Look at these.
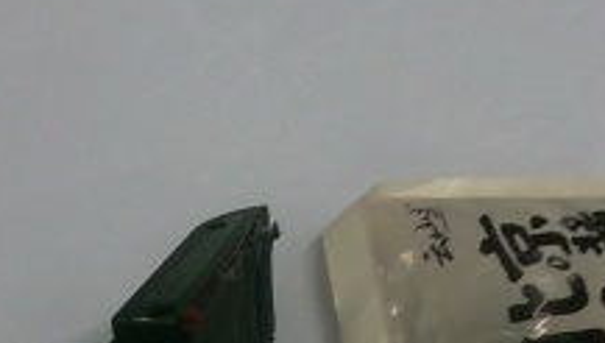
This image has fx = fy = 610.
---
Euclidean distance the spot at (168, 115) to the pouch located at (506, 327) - 10 centimetres.
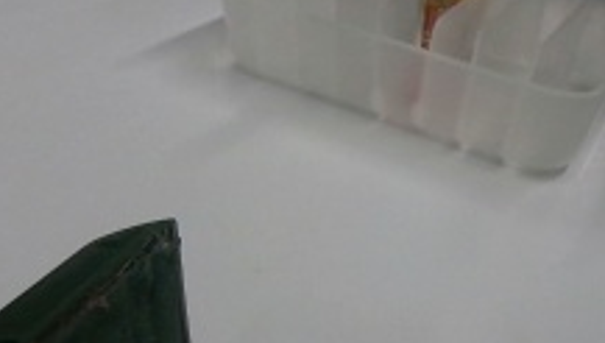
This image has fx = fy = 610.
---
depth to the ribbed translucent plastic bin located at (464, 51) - 30 centimetres.
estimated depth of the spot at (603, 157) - 31 centimetres.
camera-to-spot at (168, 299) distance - 9 centimetres.
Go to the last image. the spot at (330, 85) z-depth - 34 centimetres.
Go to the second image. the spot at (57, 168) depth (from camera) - 30 centimetres.
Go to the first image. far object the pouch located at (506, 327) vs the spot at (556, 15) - The spot at (556, 15).
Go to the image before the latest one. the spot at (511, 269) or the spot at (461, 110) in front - The spot at (511, 269).
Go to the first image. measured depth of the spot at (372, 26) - 20 centimetres.
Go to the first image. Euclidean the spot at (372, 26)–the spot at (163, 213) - 9 centimetres.
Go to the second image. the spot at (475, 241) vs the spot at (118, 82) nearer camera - The spot at (475, 241).
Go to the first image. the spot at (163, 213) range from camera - 15 centimetres.
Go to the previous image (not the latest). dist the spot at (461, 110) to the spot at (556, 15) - 6 centimetres.
